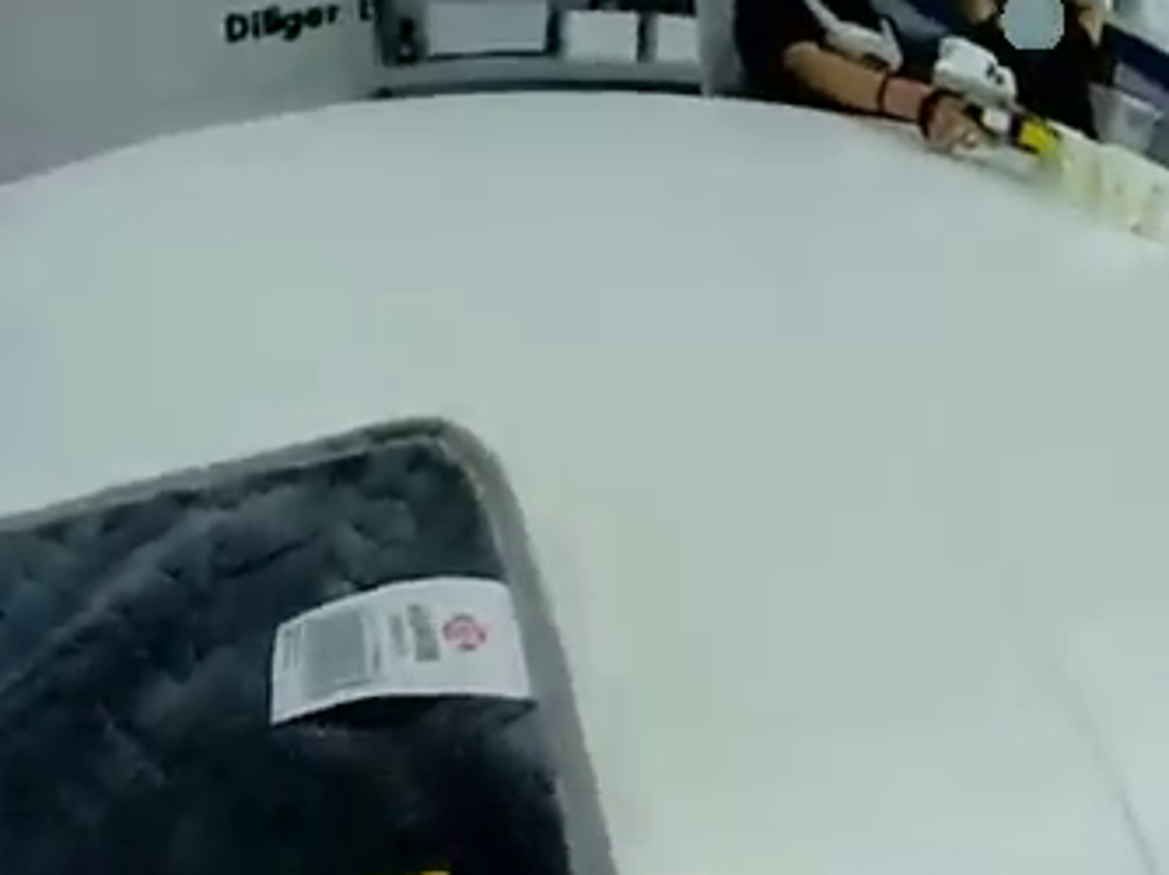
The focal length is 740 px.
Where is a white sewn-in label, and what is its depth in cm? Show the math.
Position in the image: (393, 649)
Edges: (272, 659), (523, 637)
Apparent size = √((523 − 272)² + (659 − 637)²) = 252 px
Real size ≈ 5.0 cm
Distance = focal length × real size ÷ apparent size = 740 × 5.0 ÷ 252 = 14.7 cm
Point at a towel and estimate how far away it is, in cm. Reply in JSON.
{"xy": [36, 726], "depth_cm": 12.7}
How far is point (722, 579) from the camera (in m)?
0.19
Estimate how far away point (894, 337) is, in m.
0.29
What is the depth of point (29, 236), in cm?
53.0
